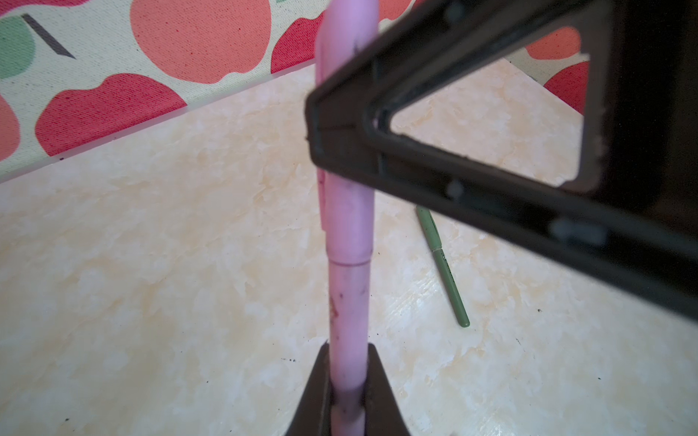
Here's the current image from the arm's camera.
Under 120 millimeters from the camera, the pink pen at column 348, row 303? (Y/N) Y
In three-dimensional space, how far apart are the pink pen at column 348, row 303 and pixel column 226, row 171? They're about 320 millimeters apart.
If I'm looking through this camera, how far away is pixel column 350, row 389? Roughly 73 millimeters.
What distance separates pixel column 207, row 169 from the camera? Close to 330 millimeters.
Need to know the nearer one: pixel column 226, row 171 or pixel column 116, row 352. The closer one is pixel column 116, row 352.
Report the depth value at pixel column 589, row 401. Looks like 252 millimeters.
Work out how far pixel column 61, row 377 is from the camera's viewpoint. 226 millimeters or so.
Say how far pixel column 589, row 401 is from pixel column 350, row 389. Around 321 millimeters, point to point.
